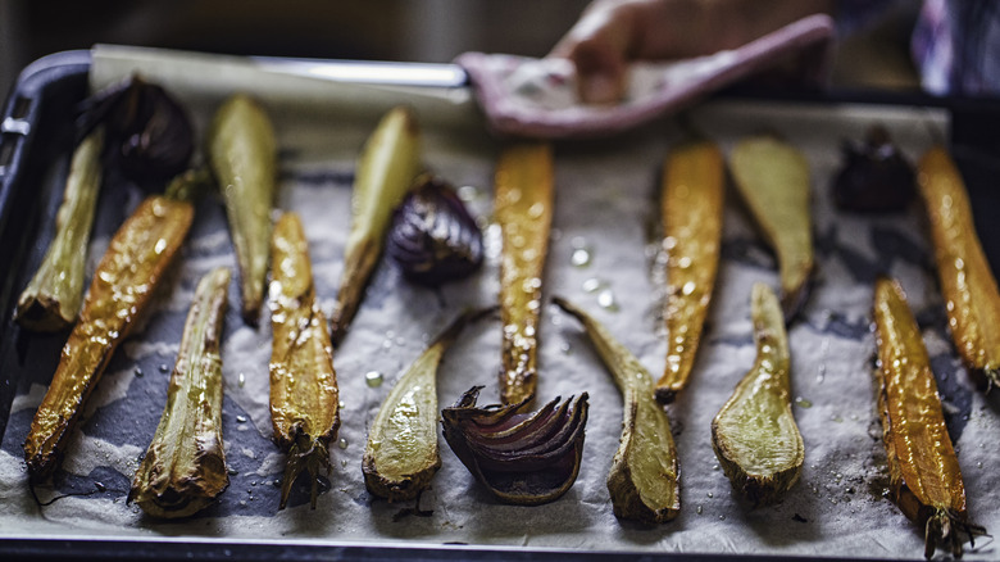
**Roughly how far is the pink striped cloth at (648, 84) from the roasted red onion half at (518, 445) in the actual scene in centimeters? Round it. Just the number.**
26

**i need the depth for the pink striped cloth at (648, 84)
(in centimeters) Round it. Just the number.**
73

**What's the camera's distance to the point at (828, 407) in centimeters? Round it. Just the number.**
58

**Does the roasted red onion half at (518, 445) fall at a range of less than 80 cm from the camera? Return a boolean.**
True

